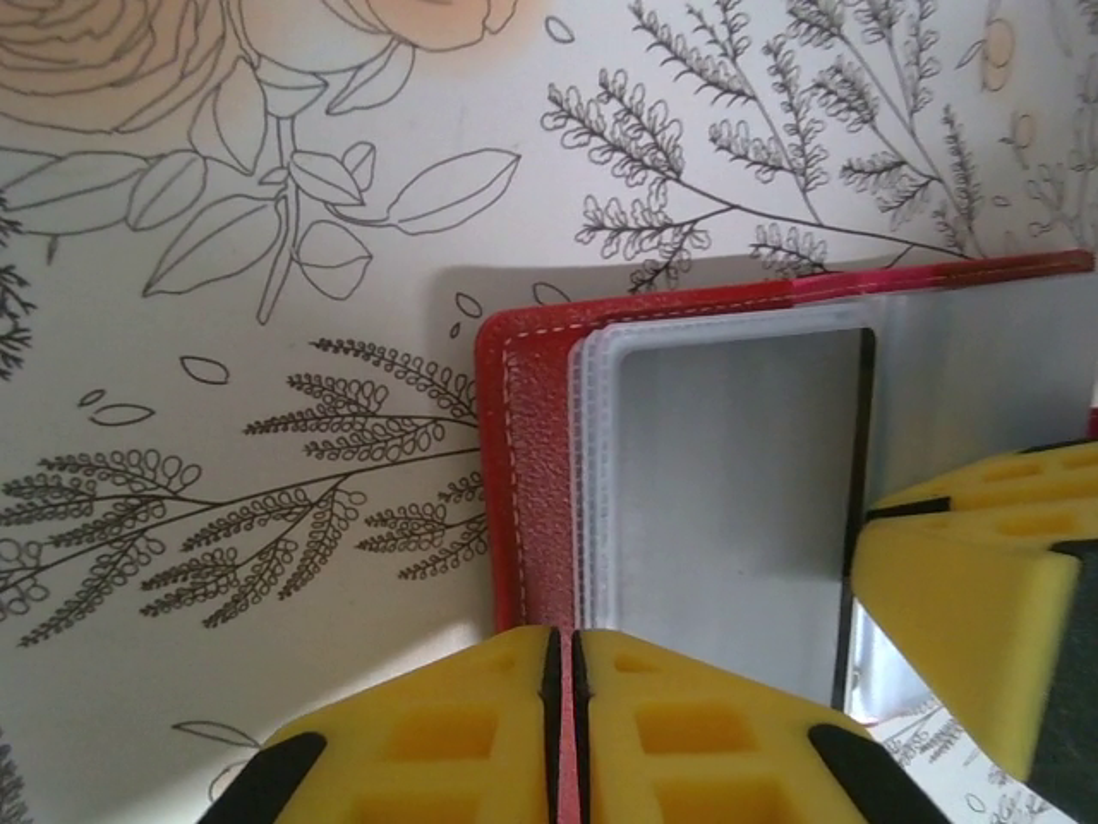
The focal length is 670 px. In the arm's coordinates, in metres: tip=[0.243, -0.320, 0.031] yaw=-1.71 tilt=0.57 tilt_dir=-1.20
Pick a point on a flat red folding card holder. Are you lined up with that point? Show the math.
Flat red folding card holder: pixel (529, 464)
Where the gripper would land: (535, 627)
Offset right in the image ~ -0.001 m
Offset up in the image ~ 0.026 m
Image right, in the arm's axes = (cos(yaw), sin(yaw)) = (cos(-1.71), sin(-1.71)) = (-0.139, -0.990)
Image up, in the arm's axes = (-sin(yaw), cos(yaw)) = (0.990, -0.139)
Move = offset right * image right + offset up * image up = -0.001 * (-0.139, -0.990) + 0.026 * (0.990, -0.139) = (0.026, -0.003) m
Target = tip + move = (0.243, -0.320) + (0.026, -0.003) = (0.269, -0.323) m
Distance to move = sqrt(0.026**2 + (-0.003)**2) = 0.026 m
Lined up (within 0.02 m)? 0.026 >= 0.02, so no
